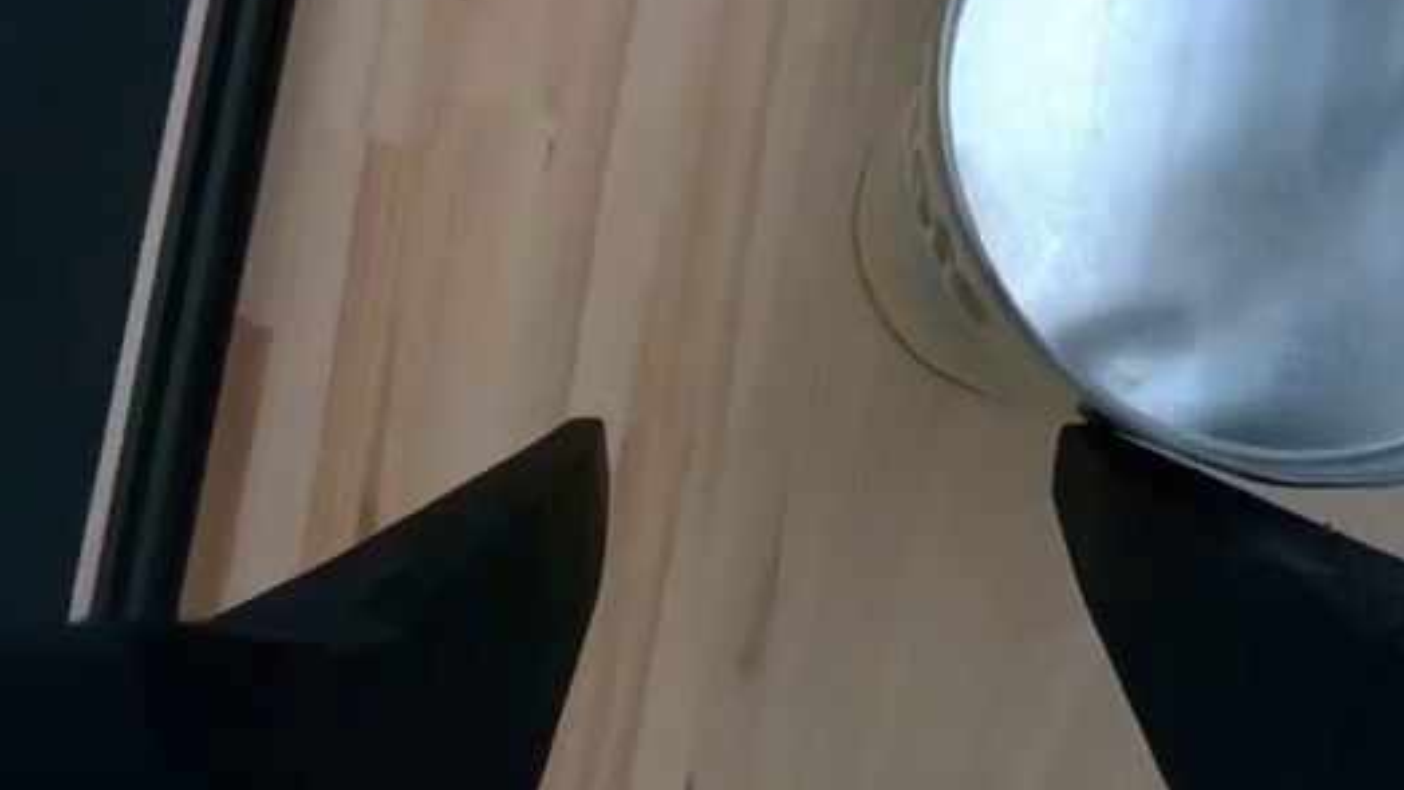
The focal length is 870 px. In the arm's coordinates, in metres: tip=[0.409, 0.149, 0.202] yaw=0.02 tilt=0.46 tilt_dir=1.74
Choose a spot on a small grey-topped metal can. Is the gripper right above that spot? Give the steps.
Small grey-topped metal can: pixel (1252, 180)
Spot straight below the gripper: (844, 429)
Error right in the image ≈ 0.037 m
Error up in the image ≈ 0.028 m
Image right, in the arm's axes = (cos(yaw), sin(yaw)) = (cos(0.02), sin(0.02)) = (1.000, 0.020)
Image up, in the arm's axes = (-sin(yaw), cos(yaw)) = (-0.020, 1.000)
Move = error right × image right + error up × image up = 0.037 × (1.000, 0.020) + 0.028 × (-0.020, 1.000) = (0.036, 0.029) m
Target = tip + move = (0.409, 0.149) + (0.036, 0.029) = (0.445, 0.178) m
Distance to move = √(0.036² + 0.029²) = 0.046 m
Lined up (within 0.02 m)? 0.046 ≥ 0.02, so no
